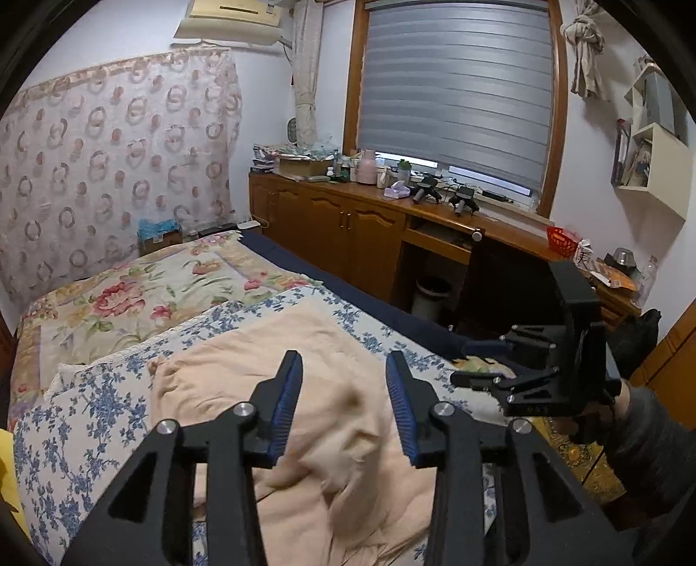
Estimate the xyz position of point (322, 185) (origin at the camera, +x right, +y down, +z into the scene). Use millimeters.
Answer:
(-147, -670, 1628)

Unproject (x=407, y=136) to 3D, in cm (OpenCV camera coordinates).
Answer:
(42.1, -103.5, 157.3)

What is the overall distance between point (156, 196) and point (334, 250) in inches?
55.37

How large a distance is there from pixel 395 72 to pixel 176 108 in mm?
1581

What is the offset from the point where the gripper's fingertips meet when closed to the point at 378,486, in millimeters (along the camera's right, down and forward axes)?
(32, 158, 78)

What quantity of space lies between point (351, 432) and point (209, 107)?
87.37 inches

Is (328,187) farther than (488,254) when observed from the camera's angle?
Yes

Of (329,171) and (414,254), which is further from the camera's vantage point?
(329,171)

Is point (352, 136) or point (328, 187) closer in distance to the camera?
point (328, 187)

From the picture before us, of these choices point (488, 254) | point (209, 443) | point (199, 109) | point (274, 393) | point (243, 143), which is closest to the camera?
point (209, 443)

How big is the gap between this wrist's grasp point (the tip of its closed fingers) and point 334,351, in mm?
245

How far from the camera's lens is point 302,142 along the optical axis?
1.921 meters

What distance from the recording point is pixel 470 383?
223 millimetres

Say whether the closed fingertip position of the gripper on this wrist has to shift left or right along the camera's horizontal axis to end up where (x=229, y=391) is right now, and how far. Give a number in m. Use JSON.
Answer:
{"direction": "left", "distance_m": 0.144}

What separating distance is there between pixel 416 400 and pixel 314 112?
2340 mm

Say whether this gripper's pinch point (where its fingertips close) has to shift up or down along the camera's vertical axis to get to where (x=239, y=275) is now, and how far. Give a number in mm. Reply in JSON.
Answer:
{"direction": "up", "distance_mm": 92}

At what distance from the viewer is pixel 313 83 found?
5.538 ft

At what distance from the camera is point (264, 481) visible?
20.3cm

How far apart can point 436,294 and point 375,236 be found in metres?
0.504

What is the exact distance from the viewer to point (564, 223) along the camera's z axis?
3.475 ft

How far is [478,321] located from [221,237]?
1.355 m

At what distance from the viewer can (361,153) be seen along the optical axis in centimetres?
165.8

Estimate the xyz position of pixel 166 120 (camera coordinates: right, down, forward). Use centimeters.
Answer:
(-128.6, -120.8, 130.3)

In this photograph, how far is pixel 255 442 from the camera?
66 mm

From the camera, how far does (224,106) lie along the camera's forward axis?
5.140 ft

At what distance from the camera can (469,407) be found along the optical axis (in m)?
0.305

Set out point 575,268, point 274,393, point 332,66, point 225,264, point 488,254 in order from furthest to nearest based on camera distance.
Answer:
point 332,66 → point 225,264 → point 488,254 → point 575,268 → point 274,393
